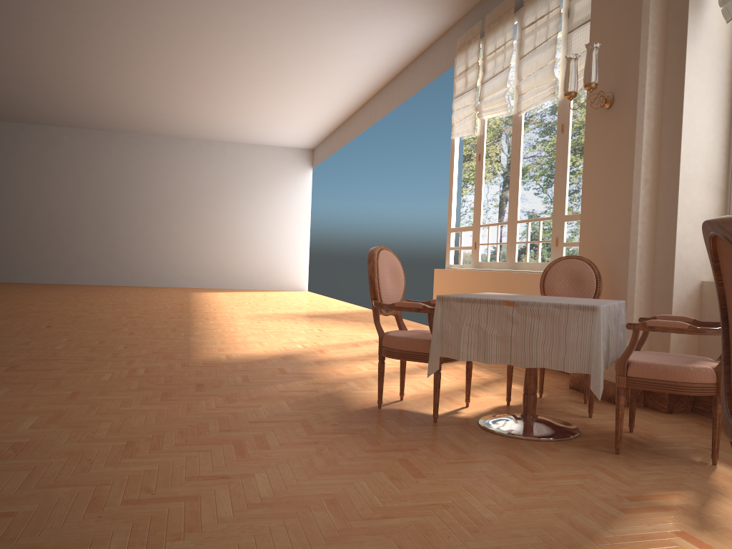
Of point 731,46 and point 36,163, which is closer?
point 731,46

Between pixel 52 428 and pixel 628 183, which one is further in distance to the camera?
pixel 628 183

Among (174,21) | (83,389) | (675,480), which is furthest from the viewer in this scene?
(174,21)

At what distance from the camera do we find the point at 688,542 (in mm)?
1950

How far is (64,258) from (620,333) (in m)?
15.8

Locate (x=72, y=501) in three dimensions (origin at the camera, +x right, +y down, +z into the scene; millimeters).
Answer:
(-960, 718, 2075)

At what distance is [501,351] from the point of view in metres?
2.98

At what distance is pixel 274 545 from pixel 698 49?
3.63 m

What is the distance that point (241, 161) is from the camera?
17.3 m

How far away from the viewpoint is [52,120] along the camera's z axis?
50.4 ft

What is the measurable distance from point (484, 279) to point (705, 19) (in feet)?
11.0

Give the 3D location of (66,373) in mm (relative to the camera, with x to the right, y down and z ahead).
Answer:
(-2018, 614, 4265)

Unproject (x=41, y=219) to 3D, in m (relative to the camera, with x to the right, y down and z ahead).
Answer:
(-8.22, -1.60, 16.07)

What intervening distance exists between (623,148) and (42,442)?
3614mm

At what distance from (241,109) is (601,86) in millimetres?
10429

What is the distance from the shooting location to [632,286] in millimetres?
3906

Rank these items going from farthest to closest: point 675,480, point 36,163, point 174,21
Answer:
1. point 36,163
2. point 174,21
3. point 675,480

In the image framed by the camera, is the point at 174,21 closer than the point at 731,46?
No

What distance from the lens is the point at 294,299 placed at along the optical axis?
45.6ft

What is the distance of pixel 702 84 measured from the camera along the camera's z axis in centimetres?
376

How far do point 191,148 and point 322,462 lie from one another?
15.7 meters

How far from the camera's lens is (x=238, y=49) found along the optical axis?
9.63m

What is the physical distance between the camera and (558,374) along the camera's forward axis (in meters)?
5.06
